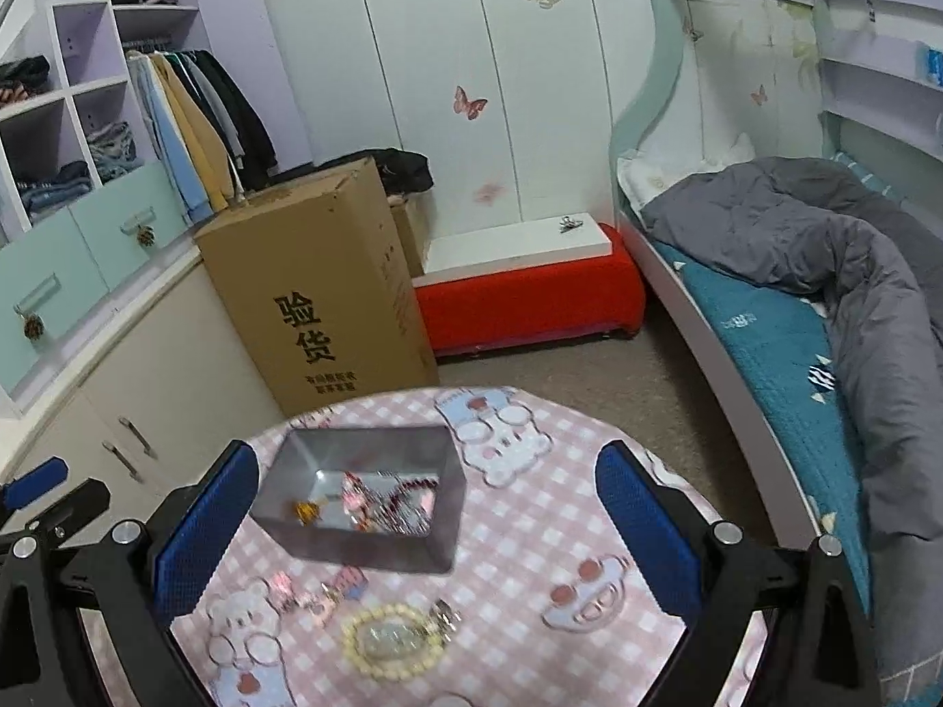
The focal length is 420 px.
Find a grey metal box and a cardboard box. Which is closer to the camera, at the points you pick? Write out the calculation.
Grey metal box: at (307, 466), depth ≈ 35.5 cm
Cardboard box: at (410, 210), depth ≈ 134.3 cm
Compare the depths: 35.5 < 134.3
Closer: grey metal box
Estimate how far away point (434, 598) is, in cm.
25.2
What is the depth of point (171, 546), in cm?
6.4
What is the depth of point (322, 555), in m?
0.282
